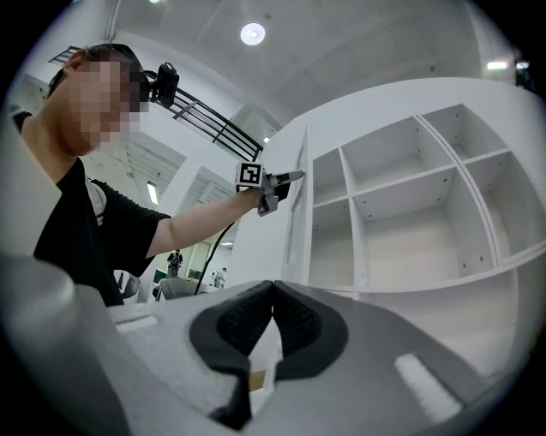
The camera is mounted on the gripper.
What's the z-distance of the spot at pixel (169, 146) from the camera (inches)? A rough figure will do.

Relative to the camera, the spot at pixel (169, 146) sits at a depth of 49 in.

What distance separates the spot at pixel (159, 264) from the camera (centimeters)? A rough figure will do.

The distance from the camera to the spot at pixel (159, 264) is 425 cm.

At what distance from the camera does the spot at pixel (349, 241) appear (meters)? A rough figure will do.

The camera sees the spot at pixel (349, 241) at a depth of 0.59 m.

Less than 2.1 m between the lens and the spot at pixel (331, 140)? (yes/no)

Yes

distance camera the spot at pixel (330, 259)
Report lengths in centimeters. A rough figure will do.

The estimated depth of the spot at pixel (330, 259) from the camera is 63 cm.

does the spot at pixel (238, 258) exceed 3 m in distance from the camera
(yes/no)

No

